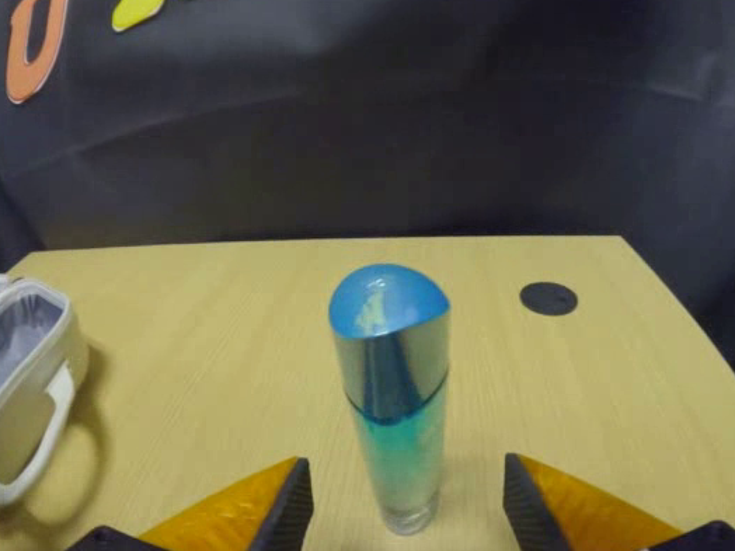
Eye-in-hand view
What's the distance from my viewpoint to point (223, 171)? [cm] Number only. 62.6
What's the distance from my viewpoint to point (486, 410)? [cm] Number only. 29.9
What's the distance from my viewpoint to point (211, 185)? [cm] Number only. 64.0
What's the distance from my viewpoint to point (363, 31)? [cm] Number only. 49.2
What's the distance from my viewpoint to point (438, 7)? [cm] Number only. 46.5
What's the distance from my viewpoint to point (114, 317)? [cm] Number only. 46.3
